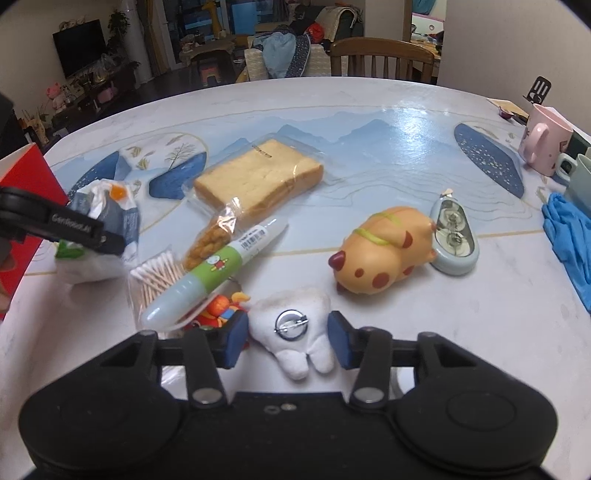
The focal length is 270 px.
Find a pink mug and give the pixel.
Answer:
(543, 144)

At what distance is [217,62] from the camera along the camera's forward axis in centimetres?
274.9

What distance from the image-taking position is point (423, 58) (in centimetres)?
81.2

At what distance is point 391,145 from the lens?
12.36 inches

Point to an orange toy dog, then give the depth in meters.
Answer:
(384, 251), 0.164 meters

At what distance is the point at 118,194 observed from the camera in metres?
0.23

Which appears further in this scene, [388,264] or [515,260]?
[515,260]

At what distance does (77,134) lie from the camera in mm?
491

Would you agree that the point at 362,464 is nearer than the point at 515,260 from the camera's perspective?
Yes

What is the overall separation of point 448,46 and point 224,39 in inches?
135.23

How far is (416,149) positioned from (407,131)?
0.174ft

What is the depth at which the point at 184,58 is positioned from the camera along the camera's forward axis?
8.347 ft

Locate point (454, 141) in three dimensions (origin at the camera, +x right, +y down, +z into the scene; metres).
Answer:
(0.238, -0.162, 0.324)

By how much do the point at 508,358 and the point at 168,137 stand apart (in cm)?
49.3

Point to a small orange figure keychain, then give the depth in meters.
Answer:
[218,314], 0.168 meters

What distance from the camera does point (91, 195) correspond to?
0.651 feet

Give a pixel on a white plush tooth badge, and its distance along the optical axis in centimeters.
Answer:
(296, 325), 14.2 centimeters

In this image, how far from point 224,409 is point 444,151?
37.4cm

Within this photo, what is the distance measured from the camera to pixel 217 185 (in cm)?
24.3

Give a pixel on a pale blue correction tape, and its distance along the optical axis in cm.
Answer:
(454, 233), 20.2 cm

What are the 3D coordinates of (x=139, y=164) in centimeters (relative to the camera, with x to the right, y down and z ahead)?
(-21.4, -12.5, 33.2)

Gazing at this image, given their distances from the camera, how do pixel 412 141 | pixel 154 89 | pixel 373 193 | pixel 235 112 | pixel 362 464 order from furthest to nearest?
pixel 154 89 → pixel 235 112 → pixel 412 141 → pixel 373 193 → pixel 362 464

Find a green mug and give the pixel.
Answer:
[580, 177]
